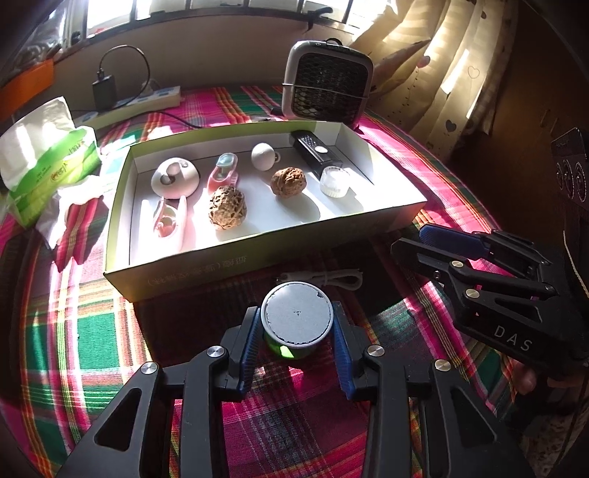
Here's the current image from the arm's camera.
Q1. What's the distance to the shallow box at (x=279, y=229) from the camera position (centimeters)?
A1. Close to 11.9 cm.

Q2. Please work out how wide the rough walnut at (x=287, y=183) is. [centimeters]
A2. Looks like 2.9 cm.

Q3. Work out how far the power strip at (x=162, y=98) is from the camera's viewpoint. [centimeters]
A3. Approximately 28.2 cm.

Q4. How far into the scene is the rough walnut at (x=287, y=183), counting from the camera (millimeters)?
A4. The camera is 173 mm from the rough walnut at (x=287, y=183).

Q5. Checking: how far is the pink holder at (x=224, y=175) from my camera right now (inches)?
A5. 6.8 in.

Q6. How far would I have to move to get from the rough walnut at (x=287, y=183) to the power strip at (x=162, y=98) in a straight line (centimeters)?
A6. Roughly 32.9 cm in a straight line.

